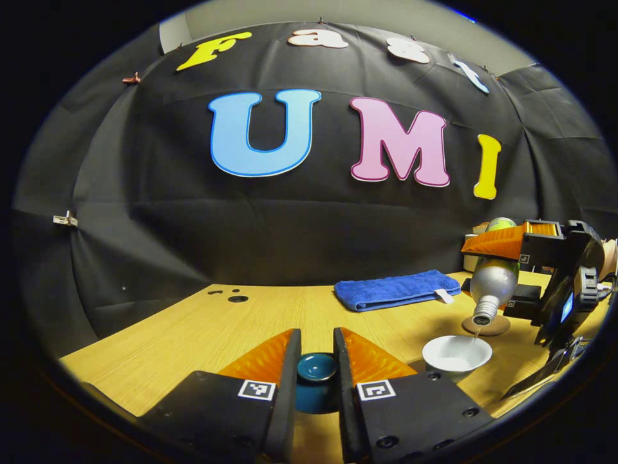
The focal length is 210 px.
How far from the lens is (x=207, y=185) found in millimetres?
532

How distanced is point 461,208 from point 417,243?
24.8cm

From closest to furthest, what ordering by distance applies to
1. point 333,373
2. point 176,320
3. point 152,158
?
1. point 333,373
2. point 176,320
3. point 152,158

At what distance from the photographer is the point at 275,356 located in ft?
0.313

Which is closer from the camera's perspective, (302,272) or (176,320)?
(176,320)

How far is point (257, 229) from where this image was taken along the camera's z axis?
0.584 meters

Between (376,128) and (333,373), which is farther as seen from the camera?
(376,128)

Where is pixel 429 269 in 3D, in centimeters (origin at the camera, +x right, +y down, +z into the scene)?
(44.8, 15.4, 66.0)

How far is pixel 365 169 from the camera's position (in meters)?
0.564

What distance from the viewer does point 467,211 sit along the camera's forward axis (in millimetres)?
618

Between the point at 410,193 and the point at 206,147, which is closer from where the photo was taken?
the point at 206,147

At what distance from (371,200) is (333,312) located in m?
0.379

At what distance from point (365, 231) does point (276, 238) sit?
0.878 feet

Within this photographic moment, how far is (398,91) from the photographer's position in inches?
19.82

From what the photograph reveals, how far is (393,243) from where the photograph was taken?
0.626 m

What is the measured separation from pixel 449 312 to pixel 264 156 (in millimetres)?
634

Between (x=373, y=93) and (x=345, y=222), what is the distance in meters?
0.502

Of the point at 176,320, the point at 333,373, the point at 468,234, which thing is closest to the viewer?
the point at 333,373

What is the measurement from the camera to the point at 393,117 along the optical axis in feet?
1.714

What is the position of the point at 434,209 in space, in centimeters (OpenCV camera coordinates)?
(43.1, -9.0, 61.1)

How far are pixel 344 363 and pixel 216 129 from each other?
648mm

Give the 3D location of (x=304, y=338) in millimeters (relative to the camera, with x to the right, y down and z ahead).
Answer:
(-8, 201, 301)

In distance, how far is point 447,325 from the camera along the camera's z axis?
279 mm
